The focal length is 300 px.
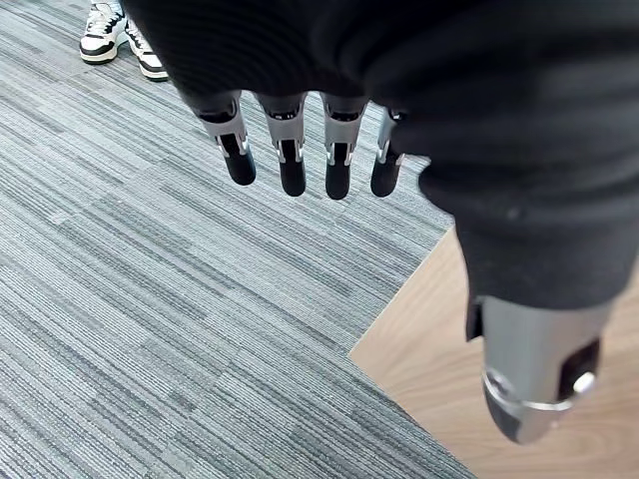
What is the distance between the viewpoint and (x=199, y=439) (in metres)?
0.461

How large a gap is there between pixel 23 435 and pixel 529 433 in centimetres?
63.9

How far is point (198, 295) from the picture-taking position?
592 mm

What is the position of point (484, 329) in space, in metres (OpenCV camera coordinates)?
(0.034, 0.018, 0.065)

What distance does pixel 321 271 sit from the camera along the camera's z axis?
673 millimetres

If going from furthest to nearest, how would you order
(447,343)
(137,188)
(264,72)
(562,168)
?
(137,188)
(447,343)
(264,72)
(562,168)

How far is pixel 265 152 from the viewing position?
86.4 centimetres

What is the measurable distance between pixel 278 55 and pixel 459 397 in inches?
15.83

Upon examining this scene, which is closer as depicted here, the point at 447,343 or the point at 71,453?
the point at 447,343

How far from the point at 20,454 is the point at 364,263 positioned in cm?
65.0

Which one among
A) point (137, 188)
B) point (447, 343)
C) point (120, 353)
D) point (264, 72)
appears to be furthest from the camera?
point (137, 188)

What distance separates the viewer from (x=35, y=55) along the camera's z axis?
93.4cm

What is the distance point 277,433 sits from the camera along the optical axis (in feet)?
1.586

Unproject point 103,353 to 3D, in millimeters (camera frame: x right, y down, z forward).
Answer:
(-374, 177, 502)

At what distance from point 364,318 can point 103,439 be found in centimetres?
46.9

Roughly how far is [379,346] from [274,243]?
1.219 feet

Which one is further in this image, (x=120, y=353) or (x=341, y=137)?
(x=120, y=353)

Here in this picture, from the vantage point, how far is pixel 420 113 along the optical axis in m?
0.050

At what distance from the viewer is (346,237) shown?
0.741m

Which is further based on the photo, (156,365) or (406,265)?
(406,265)

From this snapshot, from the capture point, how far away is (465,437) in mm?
400

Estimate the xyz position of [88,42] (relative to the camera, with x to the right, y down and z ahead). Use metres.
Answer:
(-0.747, -0.643, 0.931)

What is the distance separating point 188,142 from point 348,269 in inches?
22.50
